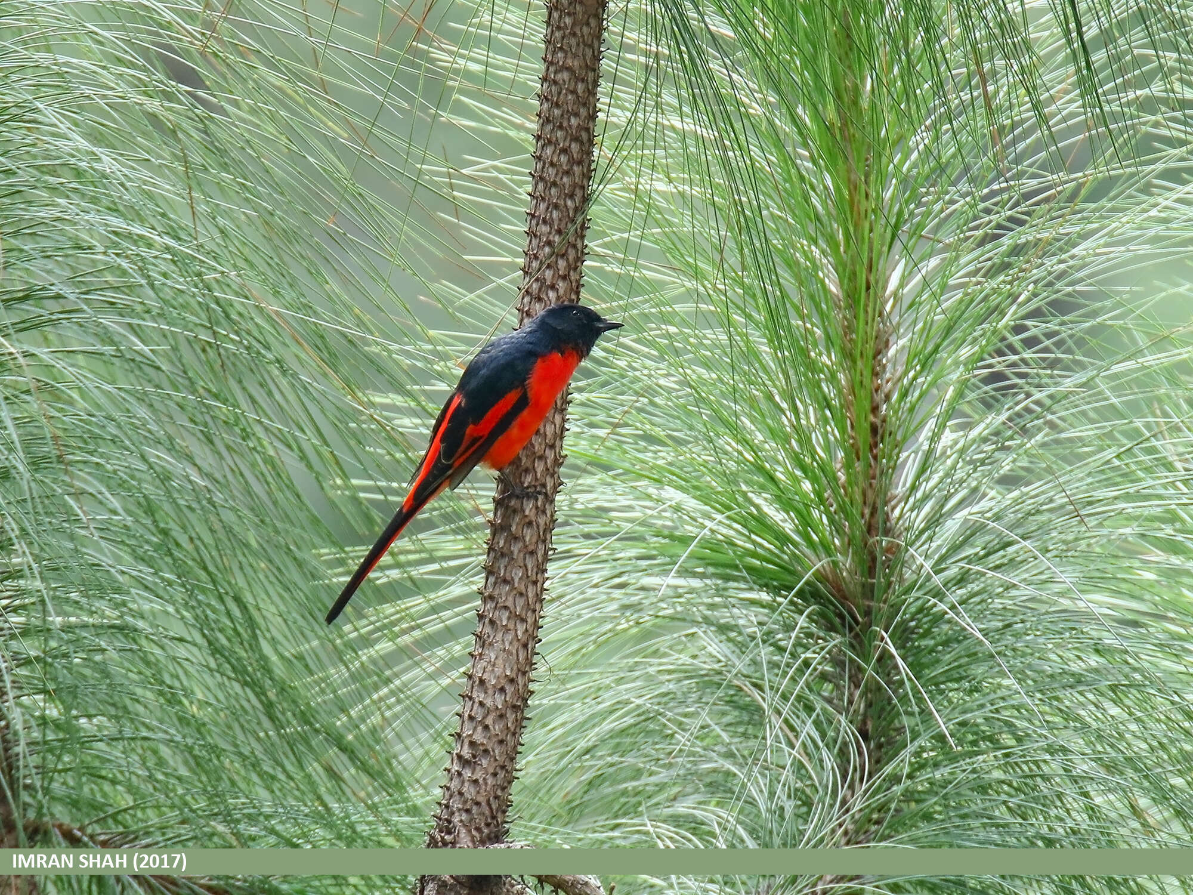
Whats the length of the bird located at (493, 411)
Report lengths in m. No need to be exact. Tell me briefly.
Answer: Taking its longest dimension, the bird located at (493, 411) measures about 0.17 m.
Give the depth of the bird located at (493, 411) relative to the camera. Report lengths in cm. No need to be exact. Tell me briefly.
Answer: Seen from the camera, the bird located at (493, 411) lies at a depth of 67 cm.
